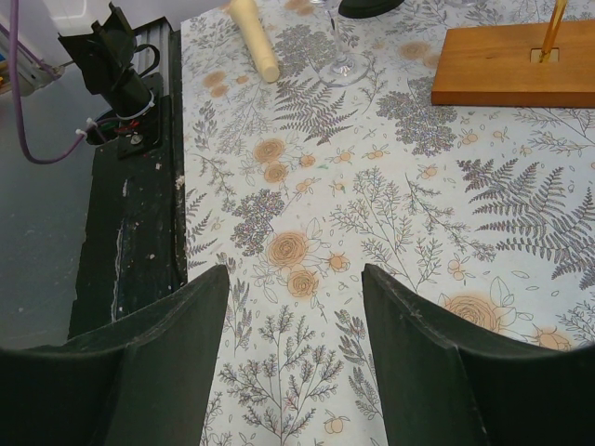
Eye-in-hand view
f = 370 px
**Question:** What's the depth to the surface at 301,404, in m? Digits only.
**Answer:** 0.279

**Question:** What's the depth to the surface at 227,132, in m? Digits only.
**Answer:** 0.492

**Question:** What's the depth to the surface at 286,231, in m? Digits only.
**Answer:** 0.374

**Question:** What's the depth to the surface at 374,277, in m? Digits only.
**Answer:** 0.131

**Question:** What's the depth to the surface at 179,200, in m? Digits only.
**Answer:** 0.449

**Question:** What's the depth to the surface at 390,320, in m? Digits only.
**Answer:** 0.107

